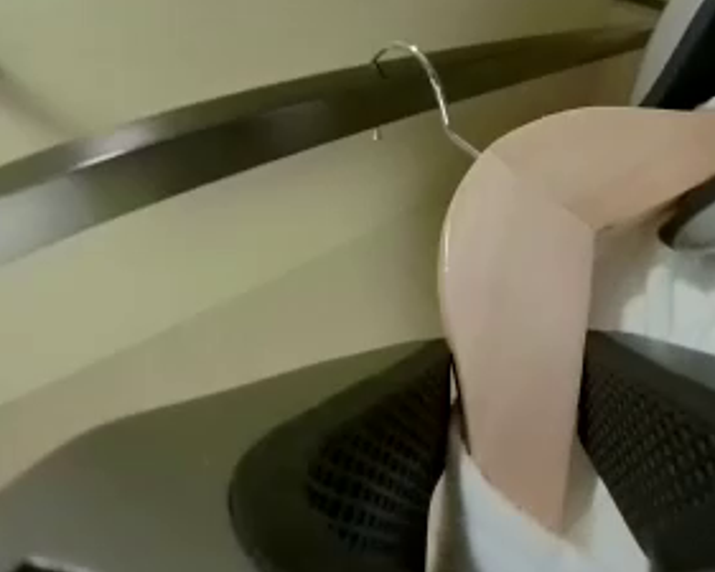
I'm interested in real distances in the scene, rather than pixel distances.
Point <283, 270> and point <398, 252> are 5in apart.
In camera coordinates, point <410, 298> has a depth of 15in.
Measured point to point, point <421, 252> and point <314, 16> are 10in apart.
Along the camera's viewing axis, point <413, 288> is 15in out.
